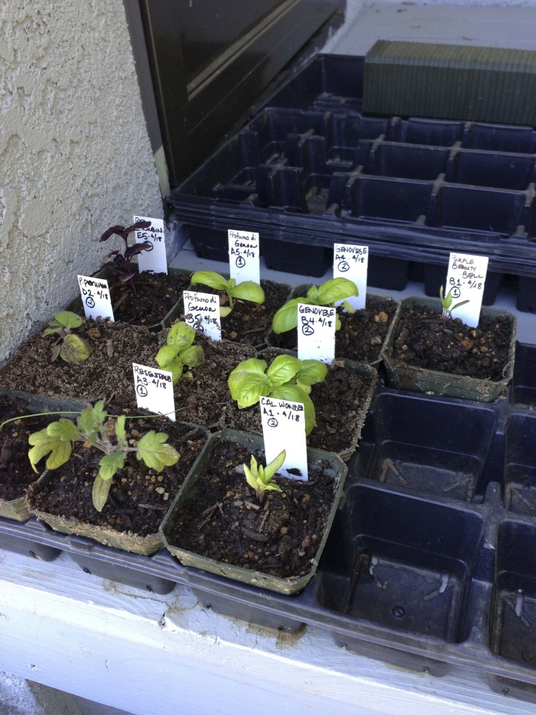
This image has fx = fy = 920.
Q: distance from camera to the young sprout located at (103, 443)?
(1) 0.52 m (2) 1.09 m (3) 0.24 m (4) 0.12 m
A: 1
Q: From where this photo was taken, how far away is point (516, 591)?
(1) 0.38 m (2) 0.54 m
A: 2
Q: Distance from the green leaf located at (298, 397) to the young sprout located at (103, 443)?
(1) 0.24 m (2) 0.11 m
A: 2
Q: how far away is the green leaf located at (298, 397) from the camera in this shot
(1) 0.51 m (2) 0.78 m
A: 1
